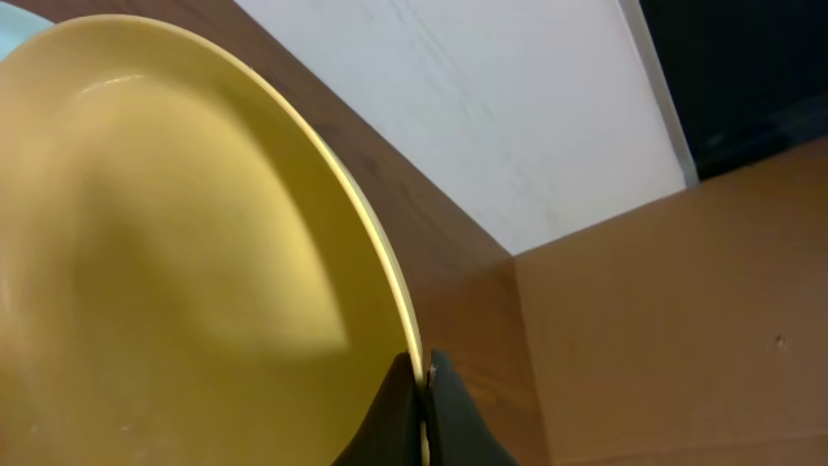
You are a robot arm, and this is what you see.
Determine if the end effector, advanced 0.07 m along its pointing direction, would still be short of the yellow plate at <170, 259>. No.
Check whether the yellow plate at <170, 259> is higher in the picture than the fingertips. Yes.
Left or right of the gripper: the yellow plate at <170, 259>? Left.
